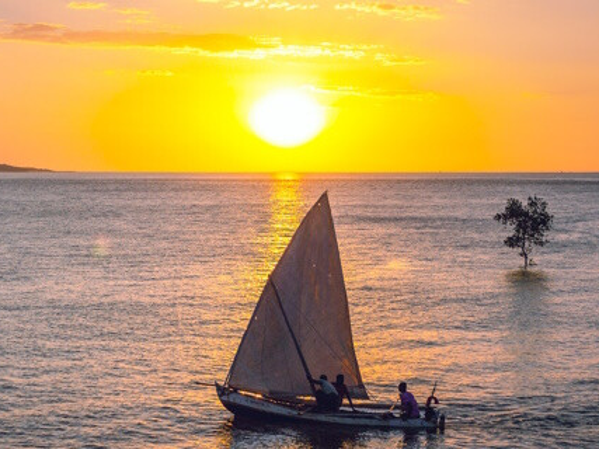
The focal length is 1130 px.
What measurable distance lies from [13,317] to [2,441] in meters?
30.3

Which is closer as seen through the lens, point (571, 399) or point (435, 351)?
point (571, 399)

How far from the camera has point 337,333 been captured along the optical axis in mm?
45439

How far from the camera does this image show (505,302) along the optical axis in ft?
265

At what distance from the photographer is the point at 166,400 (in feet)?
158

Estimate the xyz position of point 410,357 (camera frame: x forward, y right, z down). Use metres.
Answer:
(58.71, 5.65, 6.82)

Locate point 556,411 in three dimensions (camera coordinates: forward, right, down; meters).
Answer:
(46.64, 10.31, 7.57)

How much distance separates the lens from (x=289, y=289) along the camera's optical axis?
44641mm

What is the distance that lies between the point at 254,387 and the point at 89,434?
676 centimetres

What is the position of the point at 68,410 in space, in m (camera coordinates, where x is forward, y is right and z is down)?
(46.20, -9.62, 7.74)

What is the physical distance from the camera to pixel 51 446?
134 feet

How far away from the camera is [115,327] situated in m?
67.0

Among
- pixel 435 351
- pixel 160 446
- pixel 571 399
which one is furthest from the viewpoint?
pixel 435 351

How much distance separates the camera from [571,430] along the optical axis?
1727 inches

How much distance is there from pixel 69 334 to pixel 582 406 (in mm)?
30102

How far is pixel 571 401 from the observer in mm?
48486

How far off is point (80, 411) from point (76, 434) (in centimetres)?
339

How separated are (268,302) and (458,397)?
10092mm

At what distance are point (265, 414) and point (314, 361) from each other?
3038mm

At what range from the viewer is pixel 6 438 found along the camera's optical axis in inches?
1649

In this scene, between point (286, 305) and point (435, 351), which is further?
point (435, 351)

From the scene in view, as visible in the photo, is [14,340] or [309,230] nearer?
[309,230]

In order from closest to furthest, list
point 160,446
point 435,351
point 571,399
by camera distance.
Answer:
point 160,446, point 571,399, point 435,351
